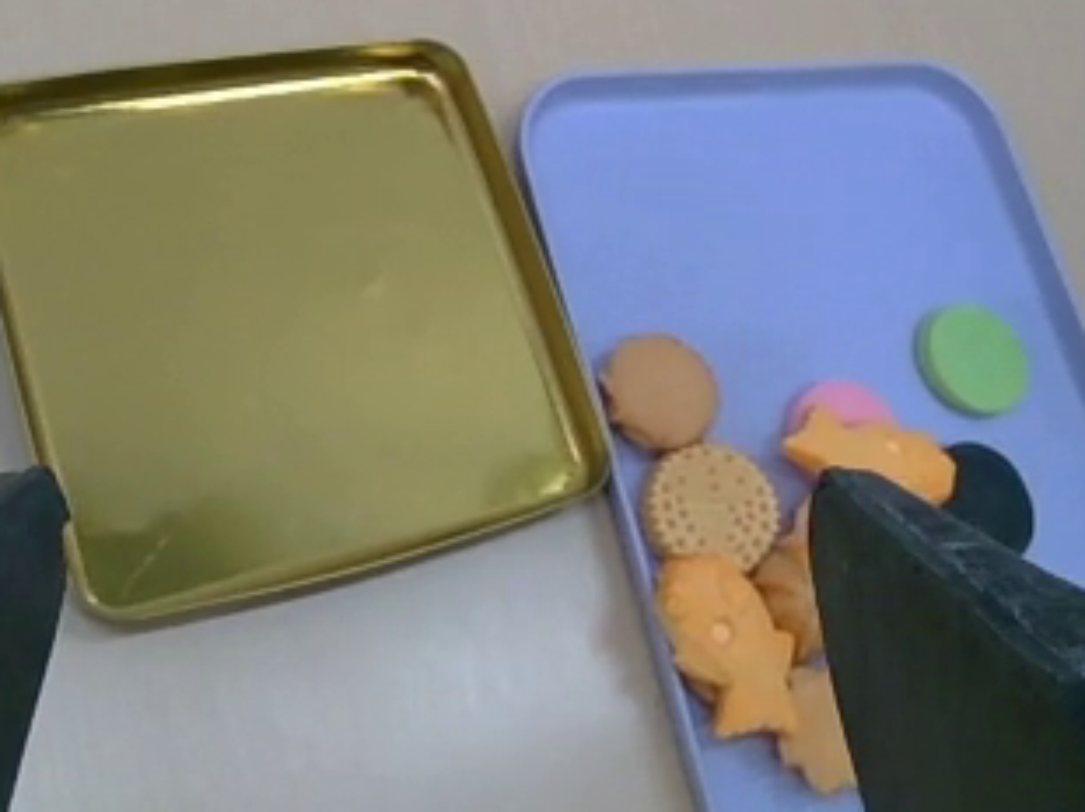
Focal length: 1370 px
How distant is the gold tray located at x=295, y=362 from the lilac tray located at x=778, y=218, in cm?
19.9

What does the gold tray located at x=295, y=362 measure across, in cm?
17.5

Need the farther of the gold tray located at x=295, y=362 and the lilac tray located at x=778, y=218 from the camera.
lilac tray

